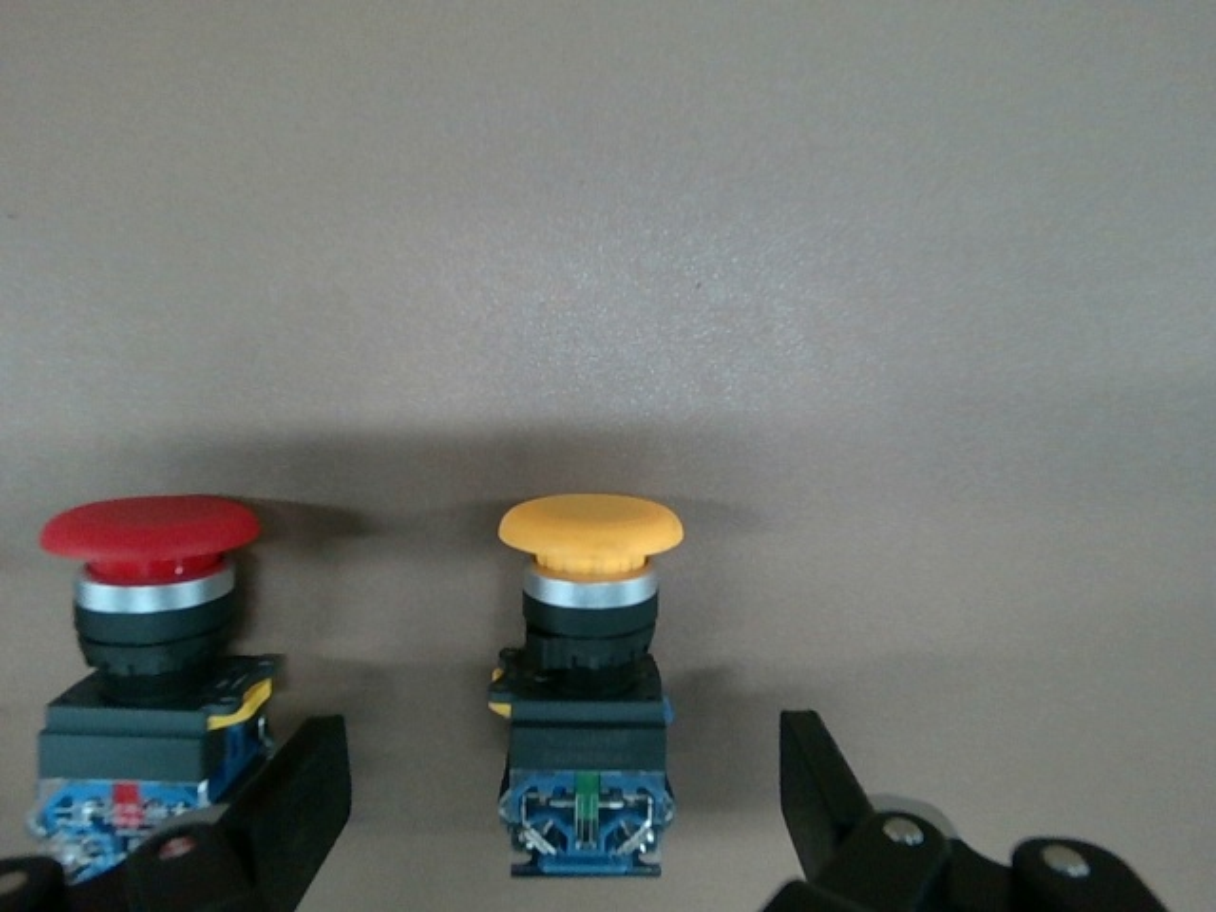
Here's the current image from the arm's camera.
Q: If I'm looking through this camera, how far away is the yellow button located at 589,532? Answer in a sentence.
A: The camera sees the yellow button located at 589,532 at a depth of 6.1 inches.
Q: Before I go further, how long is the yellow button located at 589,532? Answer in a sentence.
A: The estimated length of the yellow button located at 589,532 is 1.6 inches.
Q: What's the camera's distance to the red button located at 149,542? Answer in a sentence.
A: From the lens, the red button located at 149,542 is about 5.7 inches away.
